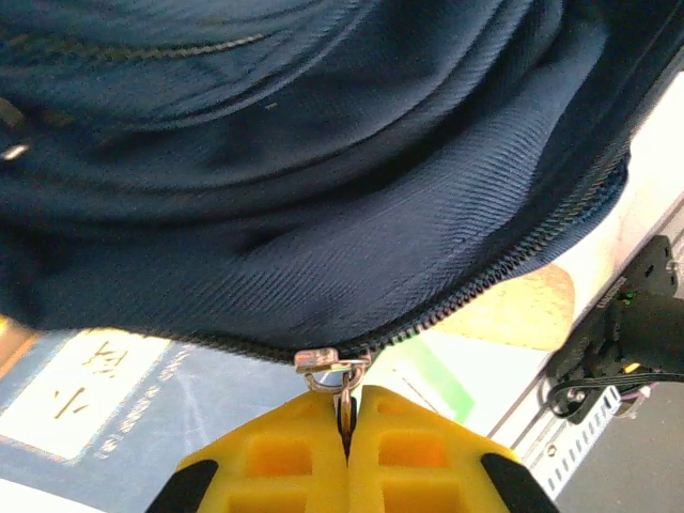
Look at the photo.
Seen from the camera, the spot at column 493, row 359 lies at a depth of 29.7 centimetres.
The spot at column 555, row 425 is at a depth of 35.0 centimetres.
The depth of the spot at column 288, row 371 is 20.5 centimetres.
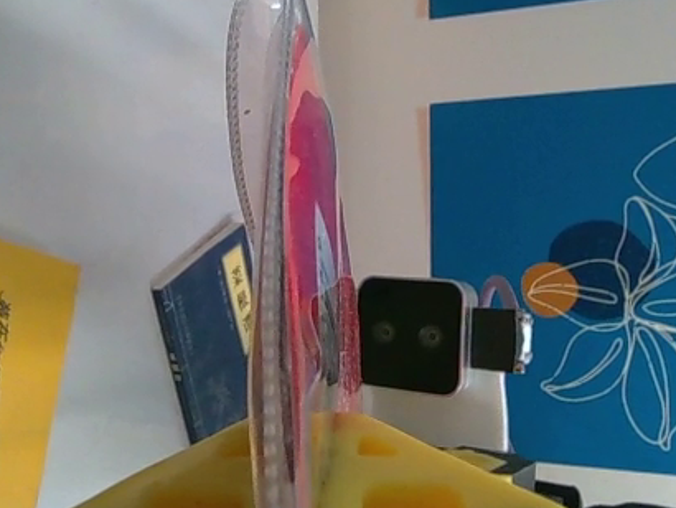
Seen from the camera, the spot at column 370, row 218 lies at a depth of 81.5 centimetres.
The spot at column 459, row 287 is at a depth of 24.0 centimetres.
The depth of the spot at column 538, row 193 is 76.1 centimetres.
